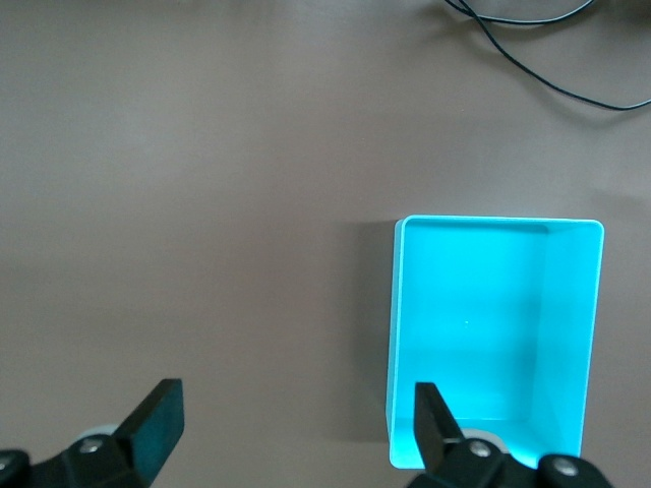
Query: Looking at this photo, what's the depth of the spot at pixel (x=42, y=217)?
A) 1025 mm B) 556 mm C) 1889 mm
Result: B
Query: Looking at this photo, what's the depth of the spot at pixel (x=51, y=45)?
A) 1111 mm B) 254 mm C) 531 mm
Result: C
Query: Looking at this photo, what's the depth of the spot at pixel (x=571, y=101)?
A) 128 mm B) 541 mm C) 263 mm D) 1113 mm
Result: B
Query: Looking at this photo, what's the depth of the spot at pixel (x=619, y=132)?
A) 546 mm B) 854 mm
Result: A
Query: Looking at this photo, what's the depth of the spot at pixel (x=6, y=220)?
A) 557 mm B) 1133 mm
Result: A
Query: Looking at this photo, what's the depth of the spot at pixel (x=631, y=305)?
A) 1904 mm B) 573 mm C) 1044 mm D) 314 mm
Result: B
